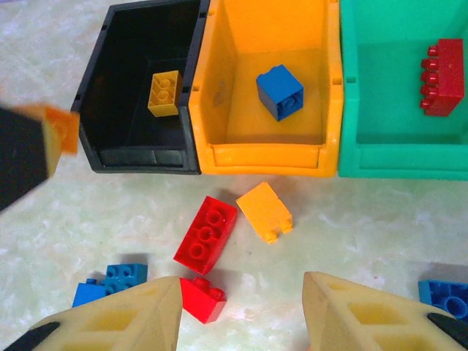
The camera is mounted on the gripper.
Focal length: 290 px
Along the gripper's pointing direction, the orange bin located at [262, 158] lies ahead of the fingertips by 162 mm.
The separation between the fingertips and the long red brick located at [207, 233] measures 169 mm.
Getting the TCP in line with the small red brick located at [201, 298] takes 29 mm to the left and 109 mm down.
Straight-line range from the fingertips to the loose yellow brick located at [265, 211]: 147 mm.
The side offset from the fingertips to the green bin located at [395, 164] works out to 124 mm to the right.
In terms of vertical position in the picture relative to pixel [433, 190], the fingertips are further down.
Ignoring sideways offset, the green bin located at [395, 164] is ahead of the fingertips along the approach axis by 137 mm.
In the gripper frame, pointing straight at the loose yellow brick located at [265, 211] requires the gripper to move down.
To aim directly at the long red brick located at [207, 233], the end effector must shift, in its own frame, down.
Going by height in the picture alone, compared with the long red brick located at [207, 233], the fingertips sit lower.
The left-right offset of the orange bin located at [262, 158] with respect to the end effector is 21 mm to the right.
